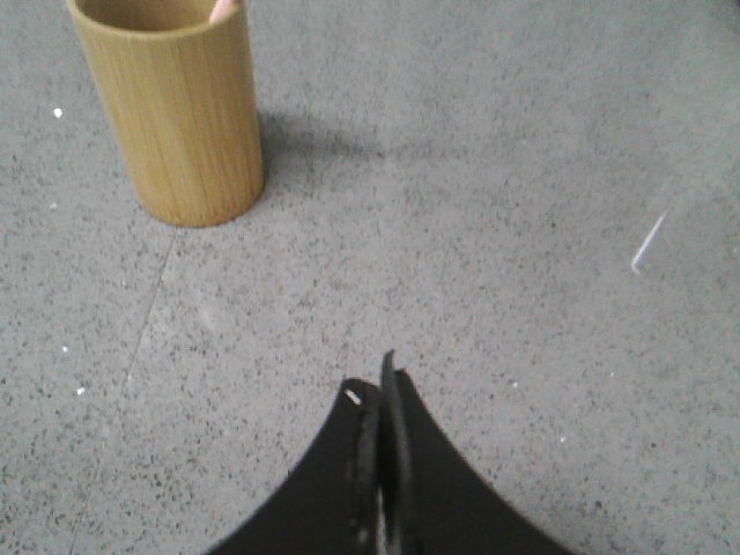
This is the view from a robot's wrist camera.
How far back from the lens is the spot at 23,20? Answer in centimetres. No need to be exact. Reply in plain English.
The depth of the spot at 23,20 is 48 centimetres.
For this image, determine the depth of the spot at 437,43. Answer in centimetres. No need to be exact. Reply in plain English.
In camera coordinates, the spot at 437,43 has a depth of 49 centimetres.
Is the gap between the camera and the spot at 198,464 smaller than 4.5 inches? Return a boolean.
False
